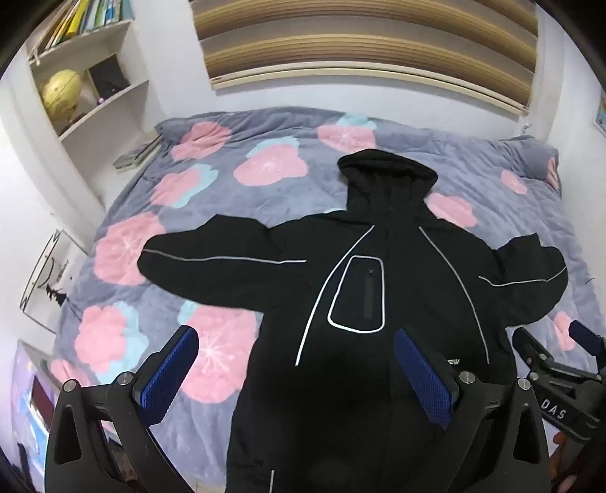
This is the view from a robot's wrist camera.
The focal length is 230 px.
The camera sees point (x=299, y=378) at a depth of 35.2 cm.
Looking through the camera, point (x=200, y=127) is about 83.7 cm away.
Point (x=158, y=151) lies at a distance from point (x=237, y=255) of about 79.3 cm.
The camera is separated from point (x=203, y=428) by 30.8 cm.
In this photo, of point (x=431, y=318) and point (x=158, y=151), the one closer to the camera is point (x=431, y=318).
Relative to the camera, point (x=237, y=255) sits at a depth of 46.8 cm.
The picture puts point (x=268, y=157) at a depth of 72.0 cm.
